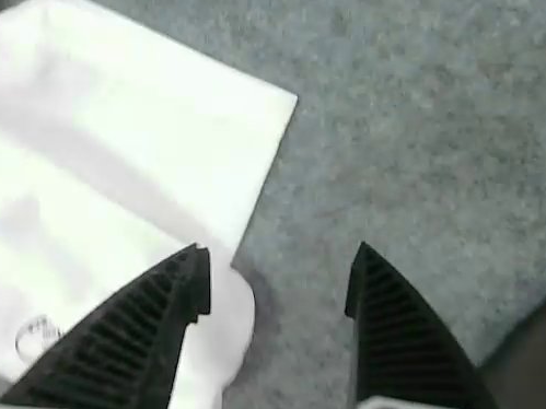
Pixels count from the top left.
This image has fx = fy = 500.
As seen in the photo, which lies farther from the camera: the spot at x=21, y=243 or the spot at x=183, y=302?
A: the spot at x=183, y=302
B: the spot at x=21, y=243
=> B
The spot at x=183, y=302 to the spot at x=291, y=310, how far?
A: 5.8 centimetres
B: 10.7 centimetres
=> B
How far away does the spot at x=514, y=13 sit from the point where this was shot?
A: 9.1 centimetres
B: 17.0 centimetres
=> B
